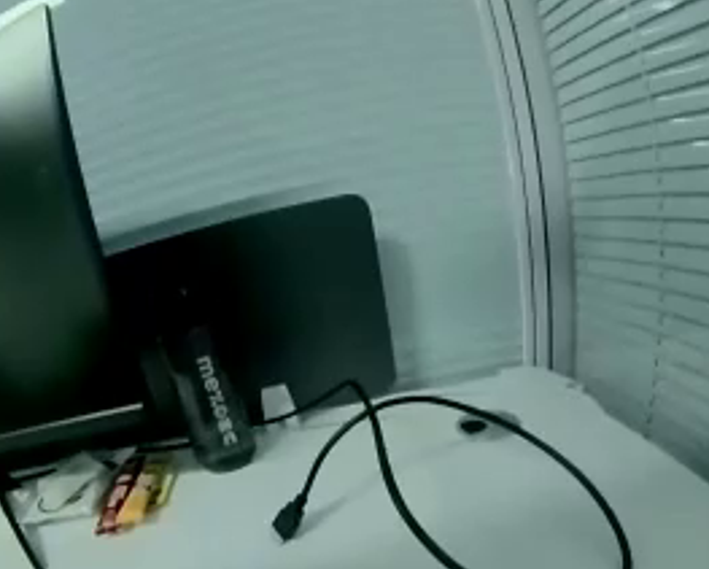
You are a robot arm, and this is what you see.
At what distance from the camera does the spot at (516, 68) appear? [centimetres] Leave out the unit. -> 48.5
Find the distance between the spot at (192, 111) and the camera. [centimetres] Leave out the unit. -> 45.4
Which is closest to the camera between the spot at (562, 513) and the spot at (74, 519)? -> spot at (562, 513)
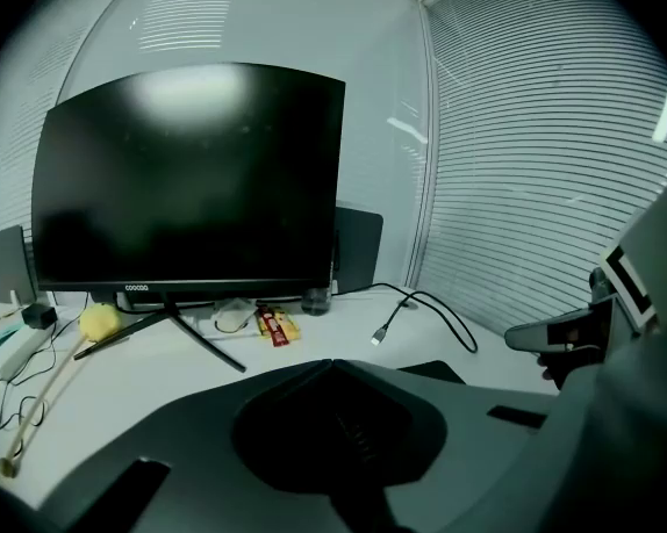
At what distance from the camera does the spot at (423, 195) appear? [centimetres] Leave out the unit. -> 57.9
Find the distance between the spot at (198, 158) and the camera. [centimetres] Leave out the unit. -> 16.9
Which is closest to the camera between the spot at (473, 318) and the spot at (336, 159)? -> spot at (336, 159)
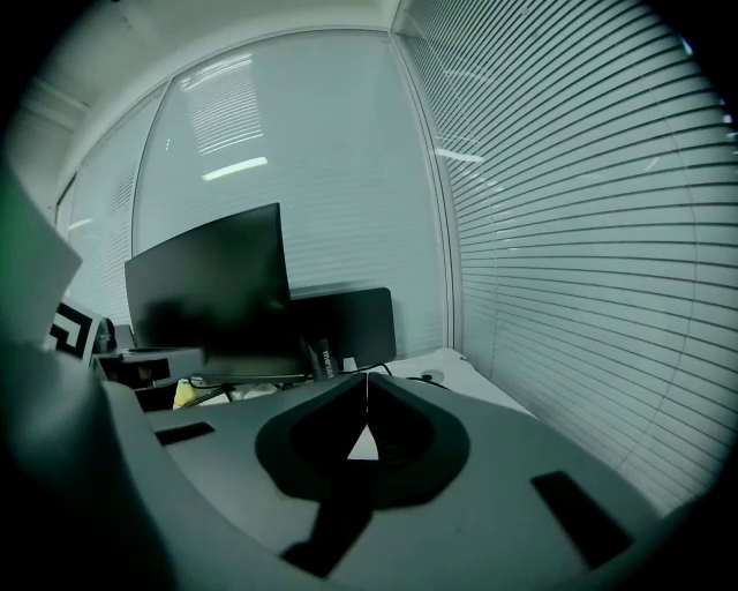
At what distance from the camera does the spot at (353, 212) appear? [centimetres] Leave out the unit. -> 47.8
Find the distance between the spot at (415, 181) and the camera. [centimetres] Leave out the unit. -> 49.4
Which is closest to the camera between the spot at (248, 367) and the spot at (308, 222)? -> spot at (248, 367)
